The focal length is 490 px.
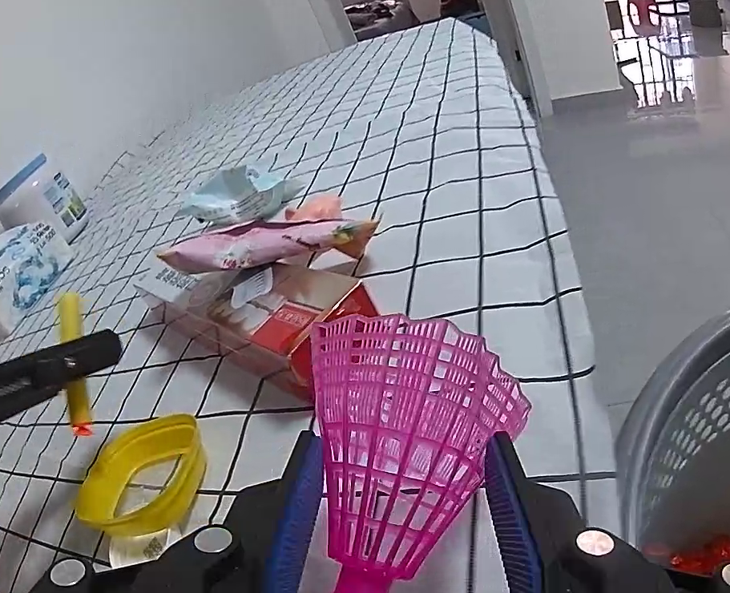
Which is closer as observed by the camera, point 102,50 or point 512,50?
point 102,50

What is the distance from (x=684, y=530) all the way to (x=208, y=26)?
1906 mm

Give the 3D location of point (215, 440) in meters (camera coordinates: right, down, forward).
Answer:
(-0.077, 0.072, 0.237)

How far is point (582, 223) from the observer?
144.3 centimetres

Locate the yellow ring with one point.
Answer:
[144, 478]

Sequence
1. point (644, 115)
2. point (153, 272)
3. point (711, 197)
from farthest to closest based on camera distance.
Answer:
1. point (644, 115)
2. point (711, 197)
3. point (153, 272)

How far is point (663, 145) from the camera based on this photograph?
64.13 inches

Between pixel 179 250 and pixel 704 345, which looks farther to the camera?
pixel 179 250

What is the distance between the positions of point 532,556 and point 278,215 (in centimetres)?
38.1

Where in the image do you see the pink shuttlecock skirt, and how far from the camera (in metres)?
[413,422], 0.122 metres

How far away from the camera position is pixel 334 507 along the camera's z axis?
0.12 metres

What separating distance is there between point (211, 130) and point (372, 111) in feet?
1.48

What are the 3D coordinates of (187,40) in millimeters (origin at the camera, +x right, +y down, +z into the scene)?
(-603, -860, 1415)

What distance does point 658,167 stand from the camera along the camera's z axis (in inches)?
60.35

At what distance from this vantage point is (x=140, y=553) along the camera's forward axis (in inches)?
7.47

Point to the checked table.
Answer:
(449, 126)

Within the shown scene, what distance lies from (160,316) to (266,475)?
189 millimetres

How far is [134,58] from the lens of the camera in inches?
45.58

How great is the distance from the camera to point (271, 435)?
0.23 metres

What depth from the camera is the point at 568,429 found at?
6.60 inches
